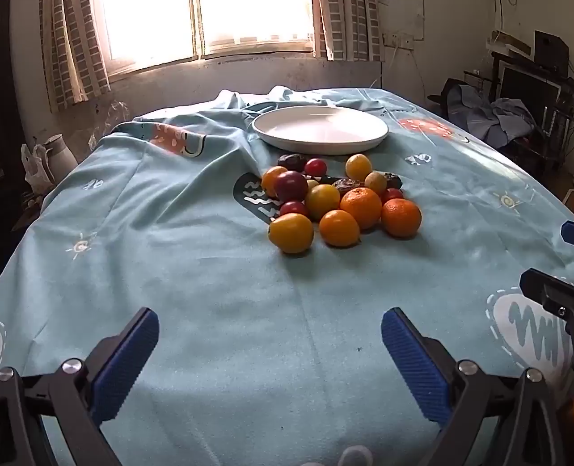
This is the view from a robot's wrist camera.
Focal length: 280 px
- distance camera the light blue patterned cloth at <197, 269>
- The light blue patterned cloth at <197, 269> sits about 24.9 centimetres away.
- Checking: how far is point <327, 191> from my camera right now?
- Somewhere near 29.4 centimetres.
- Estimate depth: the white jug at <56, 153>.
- Depth: 75.5 centimetres.
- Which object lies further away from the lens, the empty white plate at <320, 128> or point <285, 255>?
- The empty white plate at <320, 128> is further.
